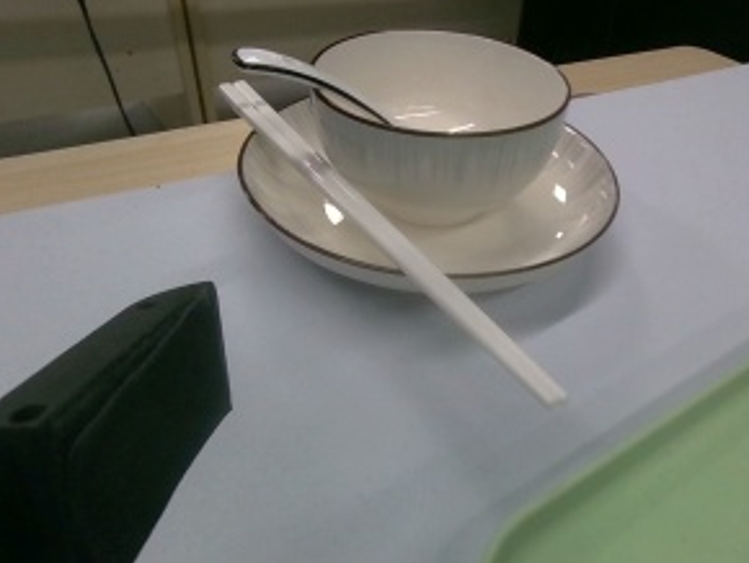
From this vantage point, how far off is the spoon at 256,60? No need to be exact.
21 centimetres
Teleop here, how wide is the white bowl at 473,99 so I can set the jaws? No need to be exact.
10 centimetres
